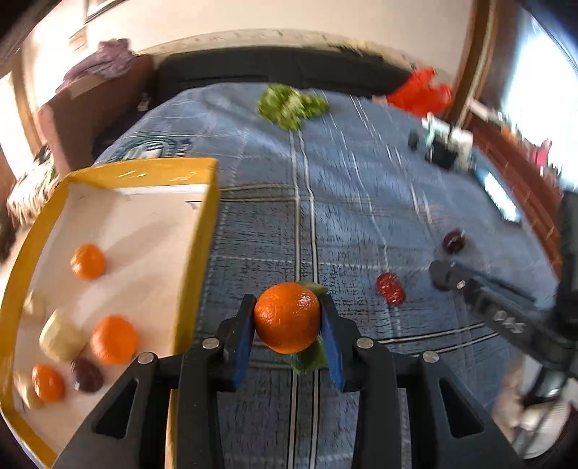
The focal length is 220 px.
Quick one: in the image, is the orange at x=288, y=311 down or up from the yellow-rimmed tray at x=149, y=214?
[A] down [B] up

[A]

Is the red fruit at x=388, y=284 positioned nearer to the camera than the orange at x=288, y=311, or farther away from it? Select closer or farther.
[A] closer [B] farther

[B]

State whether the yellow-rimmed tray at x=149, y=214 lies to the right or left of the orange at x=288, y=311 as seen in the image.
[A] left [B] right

[A]

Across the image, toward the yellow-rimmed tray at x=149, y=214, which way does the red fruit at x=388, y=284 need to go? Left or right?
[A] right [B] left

[B]

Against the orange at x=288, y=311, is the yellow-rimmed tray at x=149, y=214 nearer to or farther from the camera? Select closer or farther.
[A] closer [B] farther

[B]

